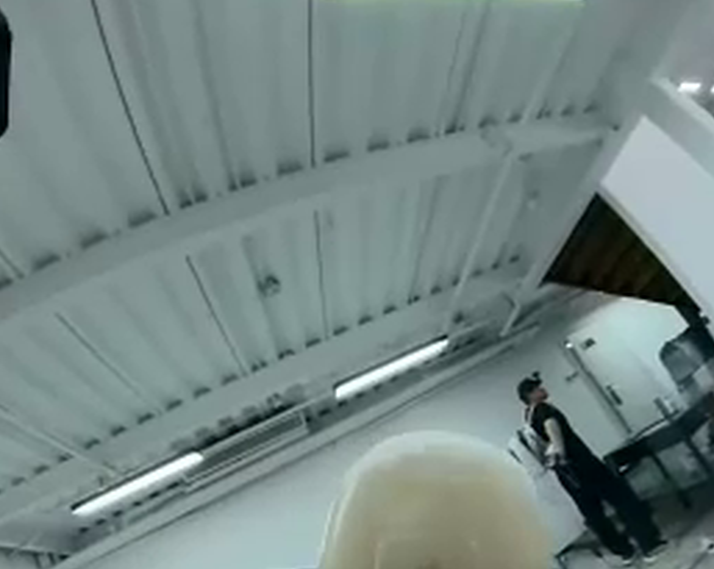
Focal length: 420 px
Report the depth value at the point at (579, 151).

2.85 meters

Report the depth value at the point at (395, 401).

4.44 meters

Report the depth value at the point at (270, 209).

1.93 meters

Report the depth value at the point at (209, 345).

2.76 meters

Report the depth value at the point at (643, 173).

2.92 meters

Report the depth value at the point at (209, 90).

1.58 meters

